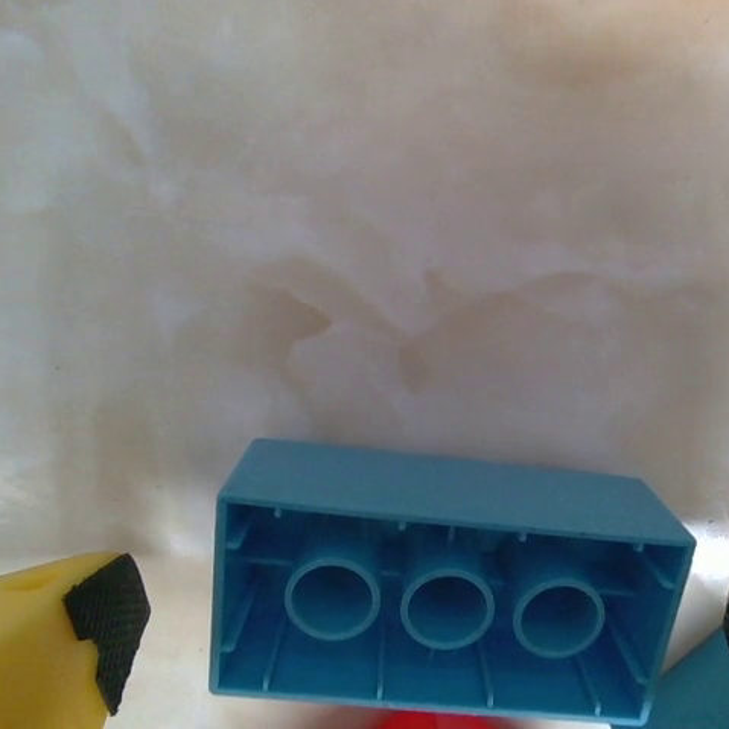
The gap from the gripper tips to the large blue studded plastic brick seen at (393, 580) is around 0.7 cm.
